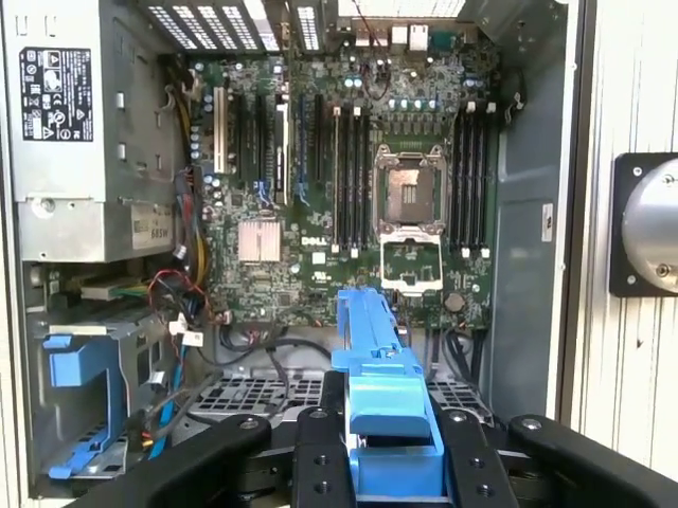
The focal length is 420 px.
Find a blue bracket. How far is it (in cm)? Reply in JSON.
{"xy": [389, 402], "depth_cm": 10.5}
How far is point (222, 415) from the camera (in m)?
0.39
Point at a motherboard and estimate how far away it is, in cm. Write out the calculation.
Position in the image: (344, 163)
Opposite edges: (201, 175), (493, 181)
Span in pixels = √((493 − 201)² + (181 − 175)²) = 292 px
Actual span ≈ 31.0 cm
Depth = focal length × actual span ÷ span in pixels = 420 × 31.0 ÷ 292 = 44.6 cm
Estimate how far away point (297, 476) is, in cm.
8.6
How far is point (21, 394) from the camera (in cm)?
31.7
